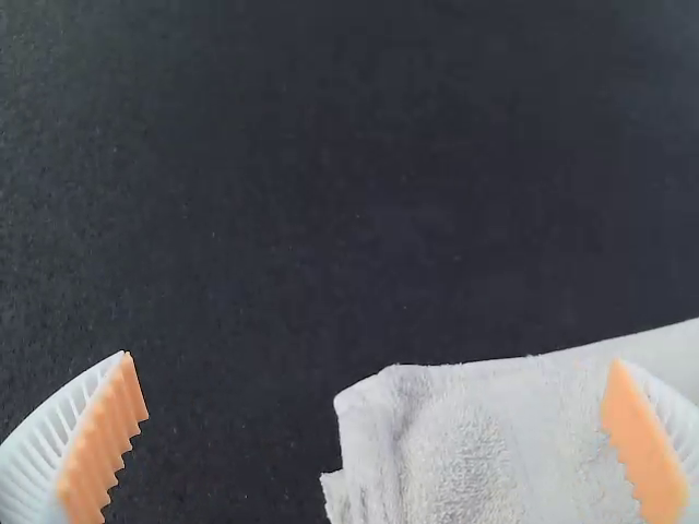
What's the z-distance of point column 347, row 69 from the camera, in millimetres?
320

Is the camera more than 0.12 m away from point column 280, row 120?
Yes.

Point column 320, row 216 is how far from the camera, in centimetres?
26.7

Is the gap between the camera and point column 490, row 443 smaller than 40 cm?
Yes.

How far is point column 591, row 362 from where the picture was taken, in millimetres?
243

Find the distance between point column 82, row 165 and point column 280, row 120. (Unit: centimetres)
10.5

